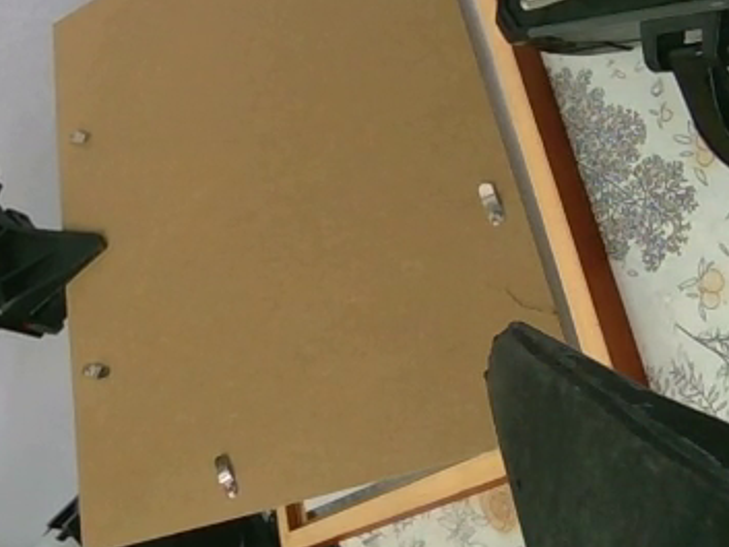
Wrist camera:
Given the spot at (405, 323) and the spot at (723, 378), return the one farther from the camera. The spot at (405, 323).
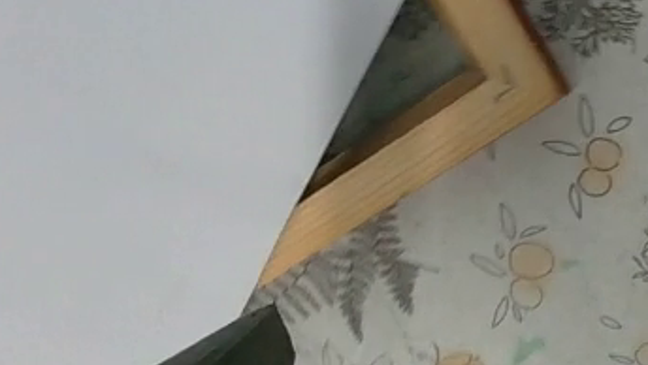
Given the spot at (183, 226) and the spot at (437, 0), return the one farther from the camera. The spot at (183, 226).
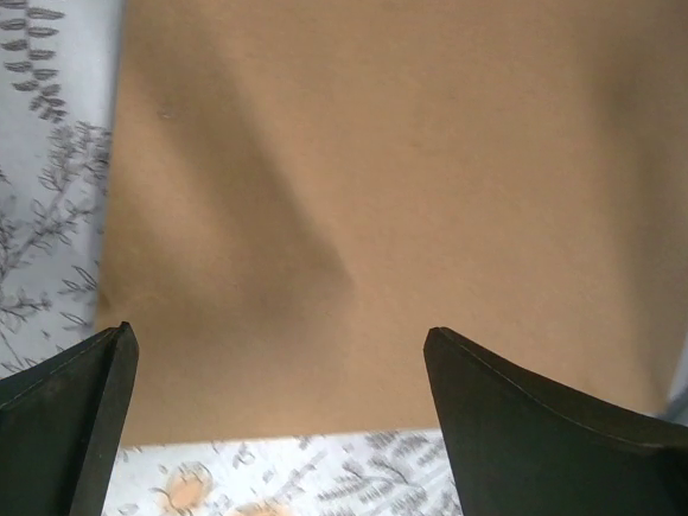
Given the spot at (382, 274) and the spot at (269, 108), return the one farther from the camera. The spot at (382, 274).
